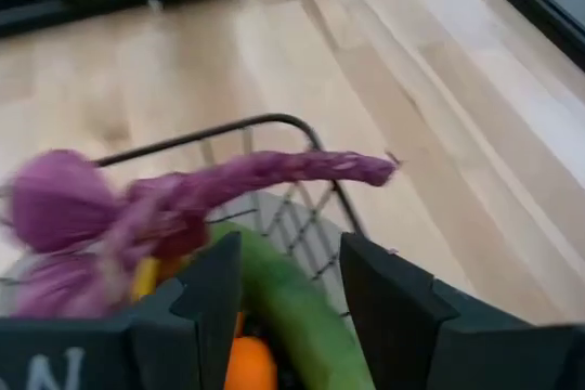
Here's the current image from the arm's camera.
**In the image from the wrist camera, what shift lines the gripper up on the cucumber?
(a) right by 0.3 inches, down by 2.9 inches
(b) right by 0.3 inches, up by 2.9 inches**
a

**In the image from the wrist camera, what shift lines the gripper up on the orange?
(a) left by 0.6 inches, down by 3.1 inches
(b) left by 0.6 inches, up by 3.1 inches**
a

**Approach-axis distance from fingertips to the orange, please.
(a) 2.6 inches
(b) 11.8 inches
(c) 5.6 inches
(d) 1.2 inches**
d

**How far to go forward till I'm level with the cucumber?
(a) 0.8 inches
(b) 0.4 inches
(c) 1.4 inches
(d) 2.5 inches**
d

